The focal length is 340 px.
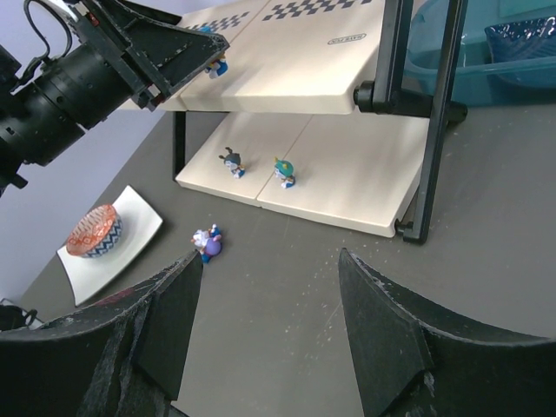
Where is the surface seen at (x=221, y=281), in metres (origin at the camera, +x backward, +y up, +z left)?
(-0.520, -0.106, 0.087)

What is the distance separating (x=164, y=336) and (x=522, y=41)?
2.145 feet

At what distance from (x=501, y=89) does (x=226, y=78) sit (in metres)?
0.377

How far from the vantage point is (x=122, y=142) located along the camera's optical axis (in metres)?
0.936

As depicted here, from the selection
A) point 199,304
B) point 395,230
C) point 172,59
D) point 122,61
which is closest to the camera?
point 122,61

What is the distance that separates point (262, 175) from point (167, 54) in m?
0.301

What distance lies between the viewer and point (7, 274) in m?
0.756

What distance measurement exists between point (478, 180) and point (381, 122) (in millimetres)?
172

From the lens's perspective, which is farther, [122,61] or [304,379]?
[304,379]

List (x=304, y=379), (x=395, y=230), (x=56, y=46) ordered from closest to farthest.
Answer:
(x=304, y=379) < (x=395, y=230) < (x=56, y=46)

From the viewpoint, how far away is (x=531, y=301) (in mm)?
332

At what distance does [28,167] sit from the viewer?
0.763m

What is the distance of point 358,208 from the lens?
452 millimetres

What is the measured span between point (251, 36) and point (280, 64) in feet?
0.389

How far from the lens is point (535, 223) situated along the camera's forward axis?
14.73 inches

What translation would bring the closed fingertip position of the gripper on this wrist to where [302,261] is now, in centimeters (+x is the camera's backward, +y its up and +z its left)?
(-32.8, -5.0, -3.8)

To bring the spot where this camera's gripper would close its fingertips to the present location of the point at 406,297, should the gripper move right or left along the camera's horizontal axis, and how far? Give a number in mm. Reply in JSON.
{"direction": "right", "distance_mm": 39}

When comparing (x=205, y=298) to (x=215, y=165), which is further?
(x=215, y=165)

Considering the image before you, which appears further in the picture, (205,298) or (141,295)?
(205,298)

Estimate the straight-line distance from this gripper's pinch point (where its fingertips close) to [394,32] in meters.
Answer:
0.203

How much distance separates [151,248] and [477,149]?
22.16 inches

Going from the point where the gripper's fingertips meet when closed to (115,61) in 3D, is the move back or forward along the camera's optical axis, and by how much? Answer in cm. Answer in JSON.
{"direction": "forward", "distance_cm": 13.1}

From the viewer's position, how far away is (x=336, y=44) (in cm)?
33.2

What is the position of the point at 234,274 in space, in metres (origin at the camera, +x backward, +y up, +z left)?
(-0.515, -0.096, 0.065)

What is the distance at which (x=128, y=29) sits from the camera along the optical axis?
287 millimetres

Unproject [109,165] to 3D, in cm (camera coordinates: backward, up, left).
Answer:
(-91.3, 12.4, 45.3)

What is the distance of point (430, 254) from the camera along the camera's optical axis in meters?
0.405
